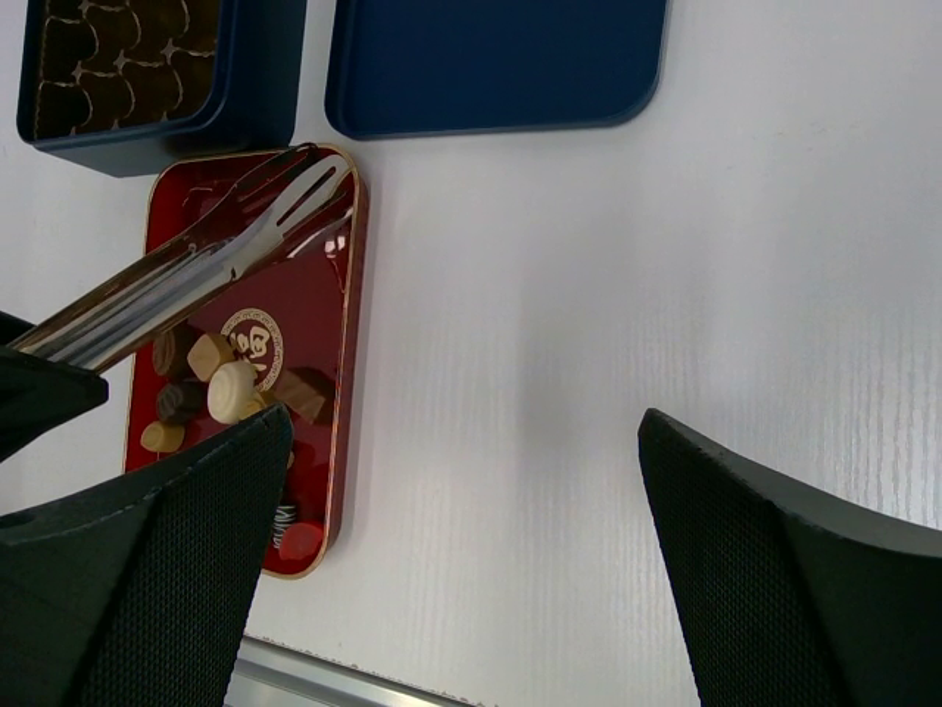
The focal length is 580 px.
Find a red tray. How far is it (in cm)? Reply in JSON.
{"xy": [299, 305], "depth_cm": 33.9}
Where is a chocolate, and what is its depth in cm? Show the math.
Pixel: (181, 398)
Opposite edges: (181, 383), (181, 423)
Size in pixels = 423 - 383 = 40 px
Real size ≈ 2.5 cm
Distance = focal length × real size / size in pixels = 580 × 2.5 / 40 = 36.2 cm
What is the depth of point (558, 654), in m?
0.266
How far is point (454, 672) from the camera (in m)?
0.287
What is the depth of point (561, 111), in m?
0.279
